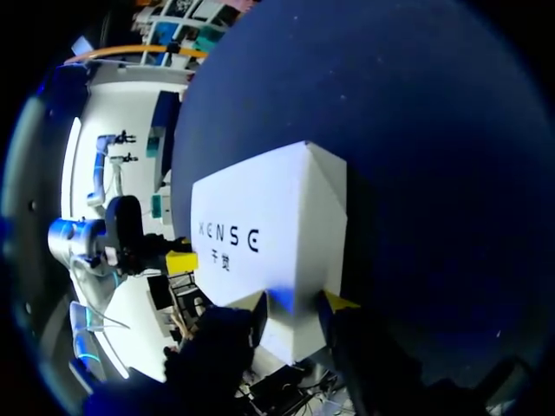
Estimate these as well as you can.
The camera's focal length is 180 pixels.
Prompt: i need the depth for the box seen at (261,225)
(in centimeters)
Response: approx. 10.7 cm

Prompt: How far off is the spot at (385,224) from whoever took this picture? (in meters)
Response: approx. 0.100 m

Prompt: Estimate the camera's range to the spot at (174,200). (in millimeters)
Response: approx. 563 mm

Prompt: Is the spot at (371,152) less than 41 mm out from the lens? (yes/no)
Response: no

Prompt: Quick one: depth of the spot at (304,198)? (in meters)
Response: approx. 0.088 m

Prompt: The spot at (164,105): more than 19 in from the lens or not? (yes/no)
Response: yes

